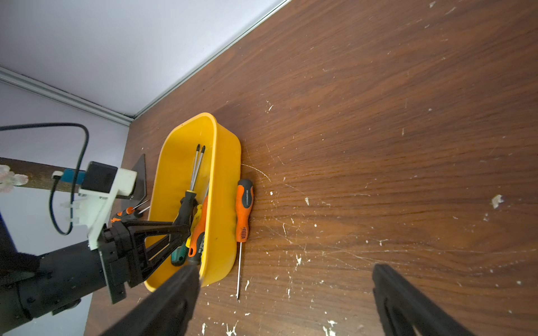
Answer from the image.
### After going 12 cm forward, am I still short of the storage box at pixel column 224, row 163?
yes

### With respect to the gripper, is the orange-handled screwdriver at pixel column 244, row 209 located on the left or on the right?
left

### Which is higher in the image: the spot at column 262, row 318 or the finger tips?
the finger tips

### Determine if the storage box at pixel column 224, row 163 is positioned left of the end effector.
yes

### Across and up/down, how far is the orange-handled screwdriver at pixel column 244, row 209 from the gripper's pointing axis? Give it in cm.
5.0 cm to the left; 8.3 cm down

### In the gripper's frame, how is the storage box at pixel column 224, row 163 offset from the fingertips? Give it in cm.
8.1 cm to the left; 3.0 cm down; 19.2 cm forward

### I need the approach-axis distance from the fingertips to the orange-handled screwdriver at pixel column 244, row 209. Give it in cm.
15.7 cm

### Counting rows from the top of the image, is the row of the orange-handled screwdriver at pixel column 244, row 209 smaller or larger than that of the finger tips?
smaller

